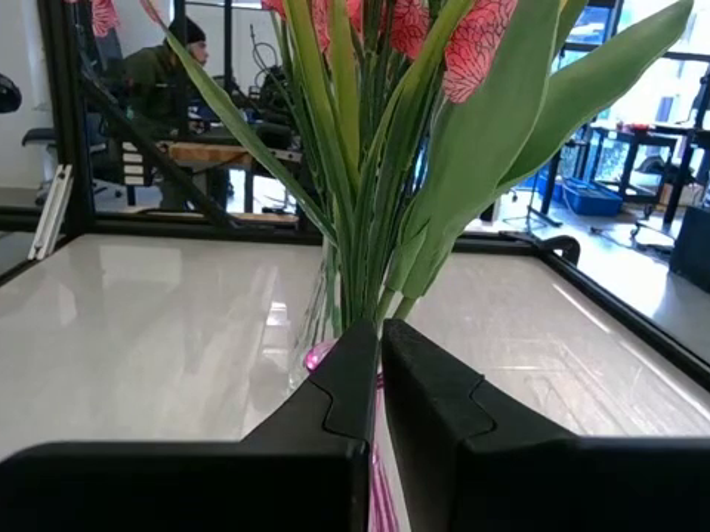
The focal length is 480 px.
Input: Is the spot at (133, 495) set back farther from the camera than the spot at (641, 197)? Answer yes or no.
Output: No
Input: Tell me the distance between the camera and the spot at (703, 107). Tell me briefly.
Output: Its depth is about 3.609 metres.
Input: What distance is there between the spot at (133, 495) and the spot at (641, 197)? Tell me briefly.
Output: About 5.615 metres apart.
